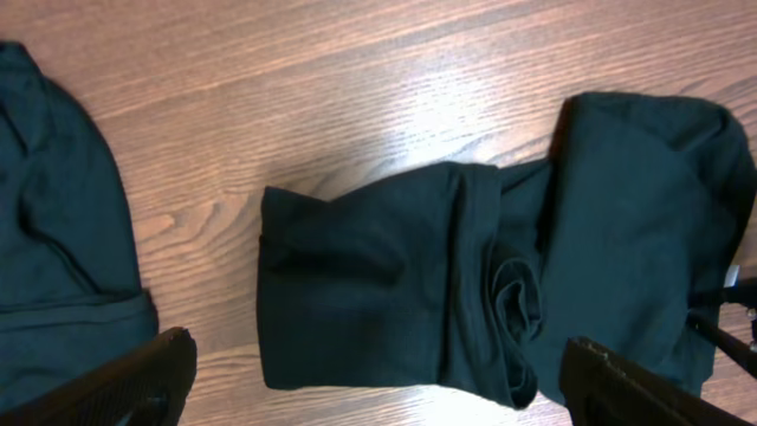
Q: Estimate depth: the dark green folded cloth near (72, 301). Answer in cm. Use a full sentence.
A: Measured from the camera, the dark green folded cloth near (72, 301) is 29.9 cm away.
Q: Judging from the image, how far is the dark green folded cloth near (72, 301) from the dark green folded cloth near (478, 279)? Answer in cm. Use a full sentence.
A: Taking depth into account, the dark green folded cloth near (72, 301) and the dark green folded cloth near (478, 279) are 31.4 cm apart.
